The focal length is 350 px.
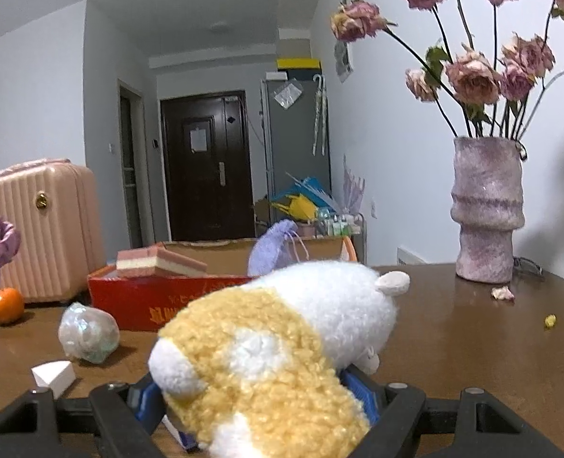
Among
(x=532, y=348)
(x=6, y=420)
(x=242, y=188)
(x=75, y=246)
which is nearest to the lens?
(x=6, y=420)

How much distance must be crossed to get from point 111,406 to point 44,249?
528mm

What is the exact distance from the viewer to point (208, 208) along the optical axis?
4.861 meters

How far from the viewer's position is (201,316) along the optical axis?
10.4 cm

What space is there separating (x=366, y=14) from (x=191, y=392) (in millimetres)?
445

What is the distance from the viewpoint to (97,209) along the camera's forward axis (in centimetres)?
59.8

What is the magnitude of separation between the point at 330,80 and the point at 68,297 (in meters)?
2.719

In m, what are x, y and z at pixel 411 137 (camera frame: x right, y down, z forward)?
(0.522, -0.381, 1.337)

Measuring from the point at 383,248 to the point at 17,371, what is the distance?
5.595 feet

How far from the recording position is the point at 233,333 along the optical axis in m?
0.099

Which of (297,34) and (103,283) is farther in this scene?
(297,34)

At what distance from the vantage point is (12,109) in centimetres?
232.9

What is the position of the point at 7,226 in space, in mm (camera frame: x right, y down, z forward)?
(-175, -9, 178)

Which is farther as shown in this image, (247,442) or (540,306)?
(540,306)

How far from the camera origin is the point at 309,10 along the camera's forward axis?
3007mm

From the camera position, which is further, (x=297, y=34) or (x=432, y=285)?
(x=297, y=34)

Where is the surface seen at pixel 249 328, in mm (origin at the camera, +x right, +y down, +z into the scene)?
(-9, 29, 101)

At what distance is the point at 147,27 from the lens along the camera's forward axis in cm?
325.1

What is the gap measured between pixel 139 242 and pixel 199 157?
1552mm

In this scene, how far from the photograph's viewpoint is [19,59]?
7.440 feet

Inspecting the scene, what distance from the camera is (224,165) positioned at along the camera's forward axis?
4.802m

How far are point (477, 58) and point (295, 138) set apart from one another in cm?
276.2

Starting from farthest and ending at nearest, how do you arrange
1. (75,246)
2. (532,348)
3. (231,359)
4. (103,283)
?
(75,246) > (103,283) > (532,348) > (231,359)
